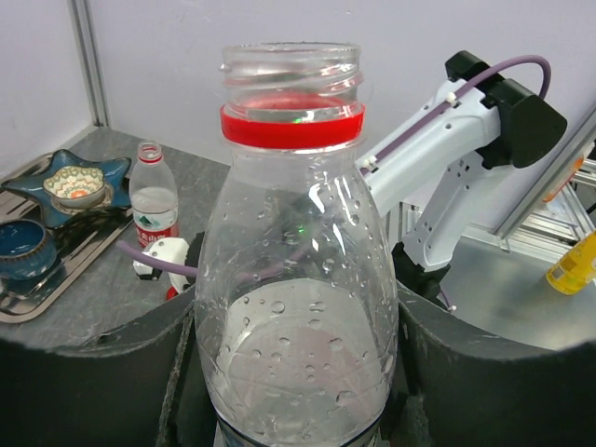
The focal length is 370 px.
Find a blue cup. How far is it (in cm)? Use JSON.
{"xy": [21, 265], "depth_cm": 52.0}
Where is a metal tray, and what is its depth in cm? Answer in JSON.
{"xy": [86, 237], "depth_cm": 63.4}
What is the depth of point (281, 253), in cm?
7.6
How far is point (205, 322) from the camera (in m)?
0.086
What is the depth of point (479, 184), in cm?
43.4
